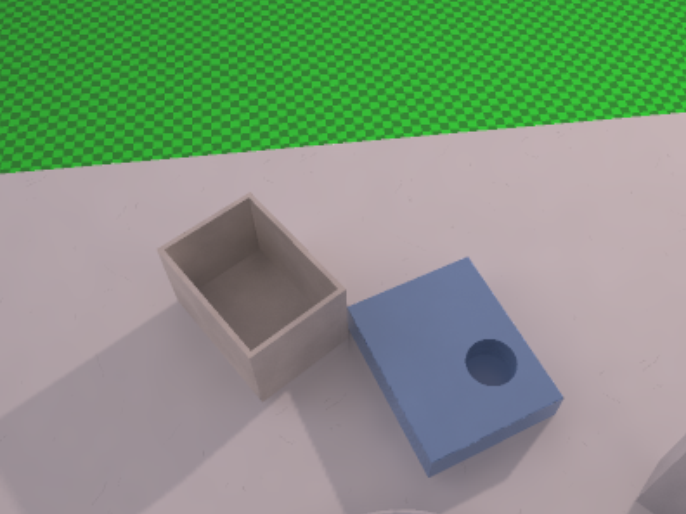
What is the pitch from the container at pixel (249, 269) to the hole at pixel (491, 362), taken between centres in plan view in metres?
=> 0.140
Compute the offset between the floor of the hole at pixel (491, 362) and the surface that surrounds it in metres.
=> 0.020
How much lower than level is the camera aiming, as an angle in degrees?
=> 56
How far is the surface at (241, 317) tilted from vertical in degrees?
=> 90
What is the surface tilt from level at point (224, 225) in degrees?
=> 89
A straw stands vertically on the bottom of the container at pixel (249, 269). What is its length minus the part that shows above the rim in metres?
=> 0.053
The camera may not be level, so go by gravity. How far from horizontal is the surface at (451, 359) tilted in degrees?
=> 0
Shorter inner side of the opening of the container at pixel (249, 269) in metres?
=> 0.058
